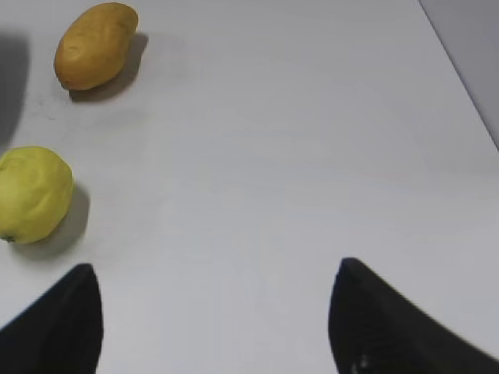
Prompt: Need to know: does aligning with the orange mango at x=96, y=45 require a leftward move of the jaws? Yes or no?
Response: Yes.

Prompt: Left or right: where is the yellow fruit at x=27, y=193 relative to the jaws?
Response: Left.

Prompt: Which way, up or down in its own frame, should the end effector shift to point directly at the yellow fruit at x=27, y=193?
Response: Down.

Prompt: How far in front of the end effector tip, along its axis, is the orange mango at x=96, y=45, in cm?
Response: 36.0 cm.

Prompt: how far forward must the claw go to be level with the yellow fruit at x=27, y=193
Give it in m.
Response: 0.213 m.

